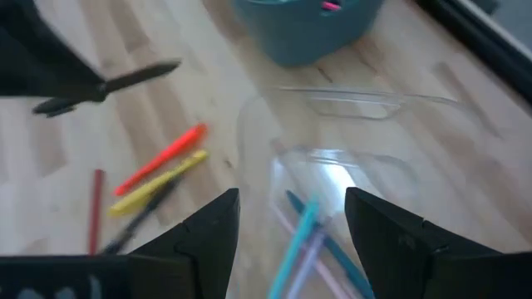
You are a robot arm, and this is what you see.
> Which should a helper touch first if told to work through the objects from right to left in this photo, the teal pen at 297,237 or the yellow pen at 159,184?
the teal pen
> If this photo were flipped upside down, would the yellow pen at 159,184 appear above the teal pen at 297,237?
no
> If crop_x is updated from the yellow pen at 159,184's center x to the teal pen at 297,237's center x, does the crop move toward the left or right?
right
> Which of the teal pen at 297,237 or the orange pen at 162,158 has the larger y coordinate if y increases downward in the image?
the teal pen
